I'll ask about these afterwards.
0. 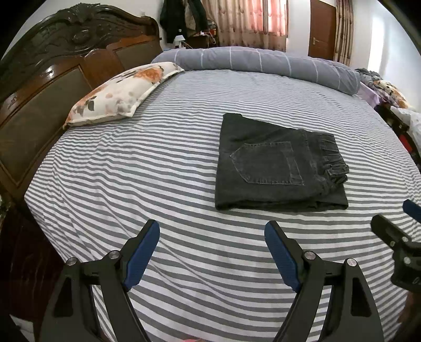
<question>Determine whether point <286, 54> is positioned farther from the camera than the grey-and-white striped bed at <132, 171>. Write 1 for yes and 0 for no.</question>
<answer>1</answer>
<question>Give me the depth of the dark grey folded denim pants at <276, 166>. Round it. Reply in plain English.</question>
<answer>Looks like 29 cm.</answer>
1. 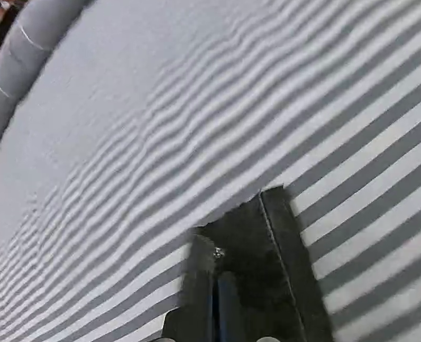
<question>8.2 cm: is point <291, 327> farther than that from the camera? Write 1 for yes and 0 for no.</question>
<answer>1</answer>
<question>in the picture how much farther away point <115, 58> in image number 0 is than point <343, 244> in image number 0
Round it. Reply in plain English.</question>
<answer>Looks like 51 cm.</answer>
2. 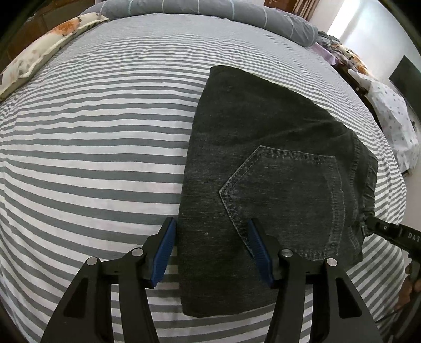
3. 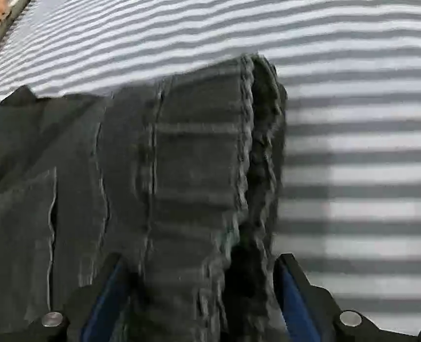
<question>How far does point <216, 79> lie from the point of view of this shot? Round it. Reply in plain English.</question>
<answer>Maybe 13 cm.</answer>
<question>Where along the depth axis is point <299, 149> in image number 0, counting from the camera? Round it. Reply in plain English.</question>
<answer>Maybe 31 cm.</answer>
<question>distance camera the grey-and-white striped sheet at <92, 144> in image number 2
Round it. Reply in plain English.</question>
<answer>It's roughly 13 cm from the lens.</answer>
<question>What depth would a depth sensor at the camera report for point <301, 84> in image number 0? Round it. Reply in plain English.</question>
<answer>It's 68 cm away.</answer>
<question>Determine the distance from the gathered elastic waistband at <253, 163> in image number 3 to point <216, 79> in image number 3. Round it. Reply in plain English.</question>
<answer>I get 4 cm.</answer>
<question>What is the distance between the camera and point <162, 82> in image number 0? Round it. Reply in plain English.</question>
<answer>About 68 cm from the camera.</answer>
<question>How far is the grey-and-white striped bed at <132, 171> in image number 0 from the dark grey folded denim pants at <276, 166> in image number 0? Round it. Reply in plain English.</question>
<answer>I'd say 29 cm.</answer>
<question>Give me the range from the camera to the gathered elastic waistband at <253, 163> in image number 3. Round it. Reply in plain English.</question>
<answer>Looks like 12 cm.</answer>
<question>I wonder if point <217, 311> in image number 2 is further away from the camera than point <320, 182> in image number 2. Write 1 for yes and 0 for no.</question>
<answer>0</answer>
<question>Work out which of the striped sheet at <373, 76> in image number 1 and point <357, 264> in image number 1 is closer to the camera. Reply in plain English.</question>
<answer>Point <357, 264> in image number 1.</answer>
